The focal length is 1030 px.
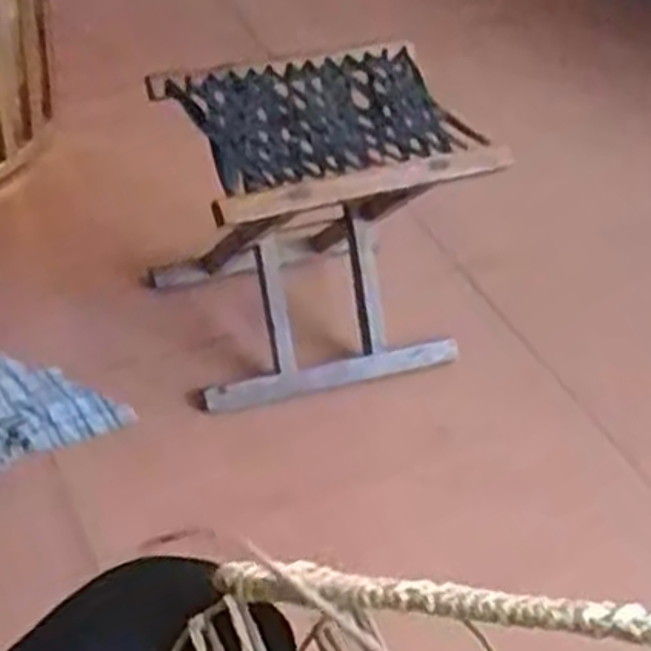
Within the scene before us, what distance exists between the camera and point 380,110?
1.146 meters

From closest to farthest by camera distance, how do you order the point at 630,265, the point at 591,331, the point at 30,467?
the point at 30,467
the point at 591,331
the point at 630,265

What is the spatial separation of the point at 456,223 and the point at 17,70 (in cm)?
66.8

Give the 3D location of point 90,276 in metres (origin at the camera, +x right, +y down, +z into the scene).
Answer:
(-0.307, -0.064, 1.333)

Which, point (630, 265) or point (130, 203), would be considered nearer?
point (130, 203)

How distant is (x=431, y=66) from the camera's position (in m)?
2.038

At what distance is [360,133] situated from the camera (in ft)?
3.674

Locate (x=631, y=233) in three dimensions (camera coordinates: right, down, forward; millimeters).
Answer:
(482, -144, 1699)

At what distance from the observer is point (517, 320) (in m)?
1.398

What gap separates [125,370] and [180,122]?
0.327 meters

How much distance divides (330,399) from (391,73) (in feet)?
1.239

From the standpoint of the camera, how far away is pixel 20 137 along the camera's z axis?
148.9cm

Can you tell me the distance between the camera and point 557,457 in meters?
1.202

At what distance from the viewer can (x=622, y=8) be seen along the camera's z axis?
204.4 cm

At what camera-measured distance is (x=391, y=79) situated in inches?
47.28

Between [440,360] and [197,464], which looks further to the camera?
[440,360]

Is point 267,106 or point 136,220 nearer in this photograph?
point 267,106

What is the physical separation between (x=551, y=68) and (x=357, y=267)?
3.065 feet

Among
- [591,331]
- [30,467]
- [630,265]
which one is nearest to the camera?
[30,467]

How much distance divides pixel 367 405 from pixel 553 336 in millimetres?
331

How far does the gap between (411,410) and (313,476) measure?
0.137 m

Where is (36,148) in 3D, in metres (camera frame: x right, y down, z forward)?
(-0.404, -0.247, 1.432)

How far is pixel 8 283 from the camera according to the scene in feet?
4.394
